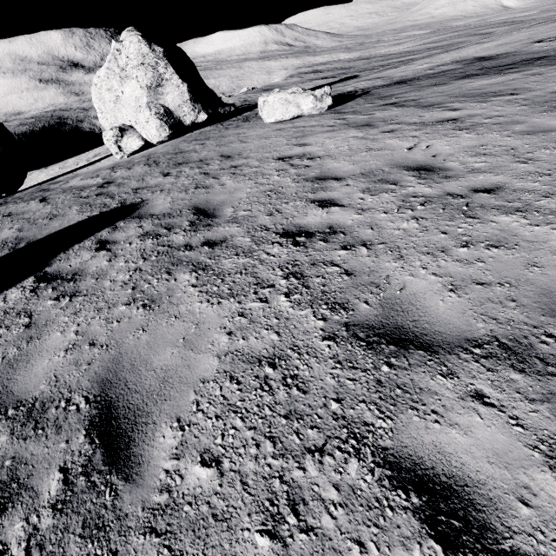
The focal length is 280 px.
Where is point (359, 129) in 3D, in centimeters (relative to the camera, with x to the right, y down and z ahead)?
(233, -425, 797)

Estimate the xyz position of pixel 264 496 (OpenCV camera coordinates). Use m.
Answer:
(-0.08, 1.36, 1.72)

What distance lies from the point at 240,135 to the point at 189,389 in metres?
11.5

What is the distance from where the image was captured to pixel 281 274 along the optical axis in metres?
3.45

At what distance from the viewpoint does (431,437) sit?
1.79m

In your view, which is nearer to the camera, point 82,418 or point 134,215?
point 82,418

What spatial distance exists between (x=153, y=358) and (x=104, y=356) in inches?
23.3

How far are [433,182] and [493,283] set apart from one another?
2.50 m

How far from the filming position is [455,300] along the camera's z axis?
2604 millimetres

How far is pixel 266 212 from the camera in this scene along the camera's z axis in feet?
16.2

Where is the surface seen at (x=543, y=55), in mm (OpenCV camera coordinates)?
(10487, -8805, 10984)

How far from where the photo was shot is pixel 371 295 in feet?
9.39

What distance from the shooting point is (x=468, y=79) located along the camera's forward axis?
414 inches

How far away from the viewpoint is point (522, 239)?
3.05 meters

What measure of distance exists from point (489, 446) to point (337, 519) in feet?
3.34

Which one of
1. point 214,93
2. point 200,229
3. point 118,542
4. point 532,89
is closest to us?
point 118,542

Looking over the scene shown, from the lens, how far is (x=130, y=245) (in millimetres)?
4957

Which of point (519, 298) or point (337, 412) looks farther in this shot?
point (519, 298)

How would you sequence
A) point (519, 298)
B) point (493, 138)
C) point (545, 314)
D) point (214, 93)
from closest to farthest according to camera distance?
point (545, 314)
point (519, 298)
point (493, 138)
point (214, 93)

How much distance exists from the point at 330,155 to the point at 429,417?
620 cm

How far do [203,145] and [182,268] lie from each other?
910 centimetres

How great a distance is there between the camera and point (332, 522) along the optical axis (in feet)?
5.15

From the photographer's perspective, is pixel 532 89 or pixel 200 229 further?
pixel 532 89
